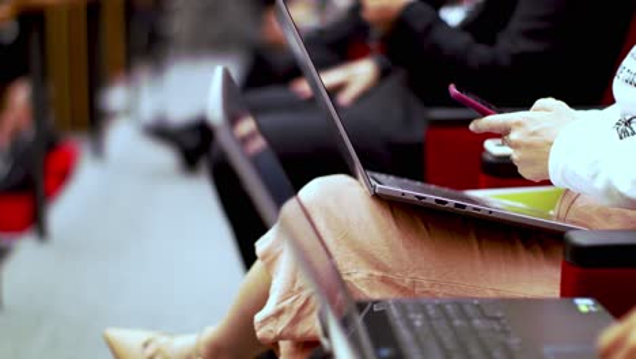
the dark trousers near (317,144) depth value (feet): 7.3
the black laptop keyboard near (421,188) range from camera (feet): 5.4
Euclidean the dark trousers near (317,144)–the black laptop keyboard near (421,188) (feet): 2.0
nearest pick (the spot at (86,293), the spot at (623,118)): spot at (623,118)
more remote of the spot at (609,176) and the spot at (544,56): spot at (544,56)
